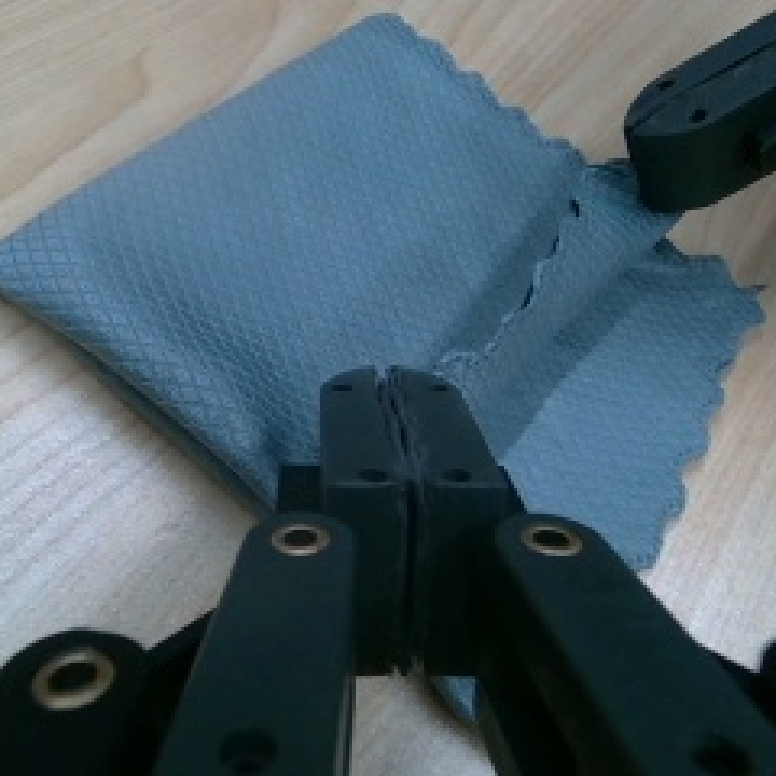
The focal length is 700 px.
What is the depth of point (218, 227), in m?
0.125
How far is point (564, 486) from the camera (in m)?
0.119
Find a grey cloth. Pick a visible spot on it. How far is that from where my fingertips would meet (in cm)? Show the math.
Where the fingertips would meet: at (373, 435), depth ≈ 11.4 cm
Grey cloth: at (357, 224), depth ≈ 13.9 cm
Forward = object depth - fingertip depth = 13.9 - 11.4 = 2.5 cm
Right of the fingertips ≈ -0.1 cm
Down from the fingertips ≈ -4.0 cm
Straight-line distance = sqrt(forward^2 + right^2 + down^2) = sqrt(2.5^2 + (-0.1)^2 + (-4.0)^2) = 4.7 cm
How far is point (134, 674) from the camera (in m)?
0.058
